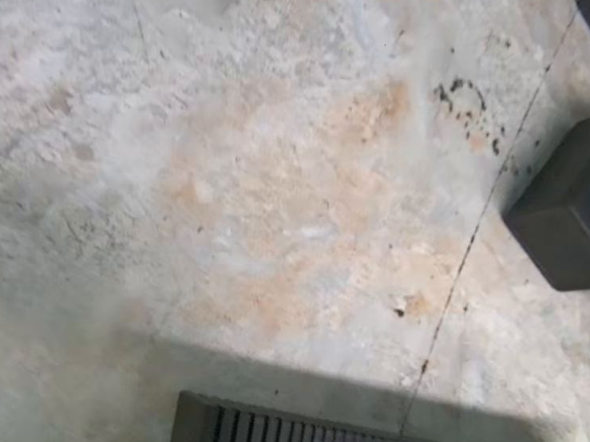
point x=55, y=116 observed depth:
14.4 cm
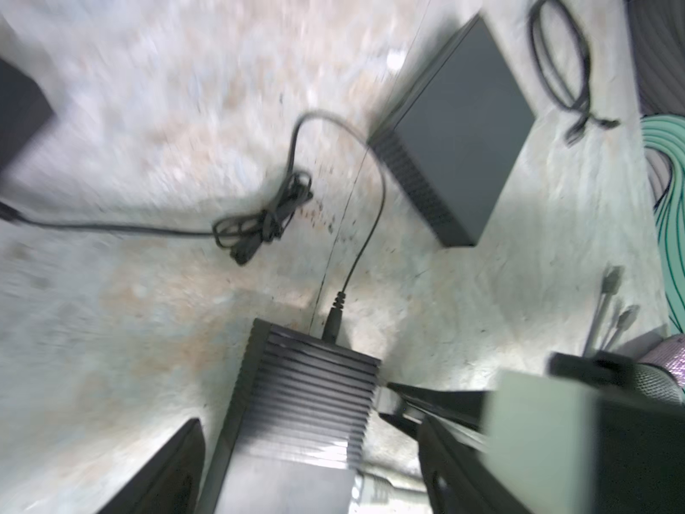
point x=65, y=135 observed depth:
11.2 cm
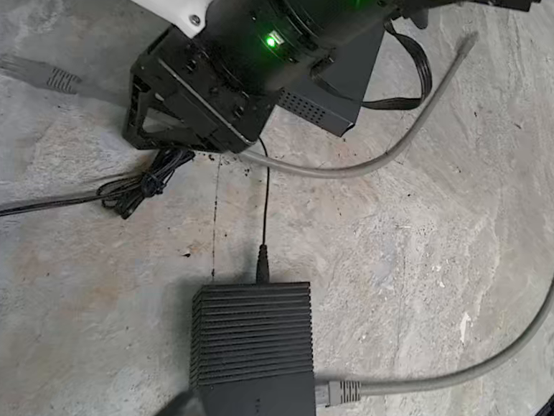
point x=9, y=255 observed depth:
32.5 cm
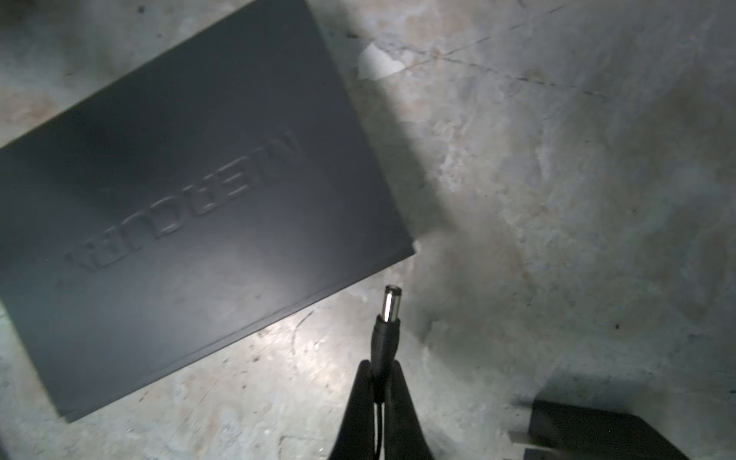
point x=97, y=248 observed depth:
10.2 cm
